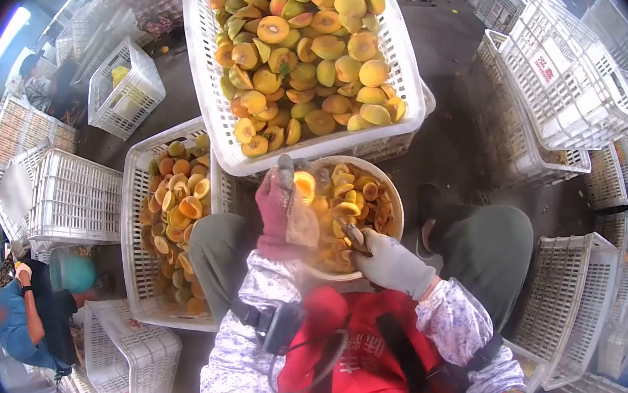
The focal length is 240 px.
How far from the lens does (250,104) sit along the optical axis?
0.424 m

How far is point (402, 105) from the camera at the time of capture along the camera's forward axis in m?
0.384

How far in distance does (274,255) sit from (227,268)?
8.6 cm

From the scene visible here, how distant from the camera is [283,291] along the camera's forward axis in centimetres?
30.0

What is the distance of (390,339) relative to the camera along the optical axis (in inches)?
12.55

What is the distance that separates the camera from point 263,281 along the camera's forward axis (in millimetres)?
286

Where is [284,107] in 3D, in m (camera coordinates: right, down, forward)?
(-0.063, -0.190, 0.482)

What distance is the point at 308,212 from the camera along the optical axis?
0.305 m

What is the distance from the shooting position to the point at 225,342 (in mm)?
255

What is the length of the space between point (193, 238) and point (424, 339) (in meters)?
0.386

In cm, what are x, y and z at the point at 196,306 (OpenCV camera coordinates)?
(-30.4, 27.6, 51.0)

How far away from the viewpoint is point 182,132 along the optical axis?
57.3cm

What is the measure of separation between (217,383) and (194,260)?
0.184m

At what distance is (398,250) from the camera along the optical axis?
29.5 centimetres

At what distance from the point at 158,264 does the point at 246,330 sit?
0.522 m

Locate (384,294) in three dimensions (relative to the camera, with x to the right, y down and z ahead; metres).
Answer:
(0.160, 0.220, 0.489)

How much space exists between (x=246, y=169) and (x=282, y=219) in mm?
125

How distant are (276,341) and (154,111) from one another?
1172 mm
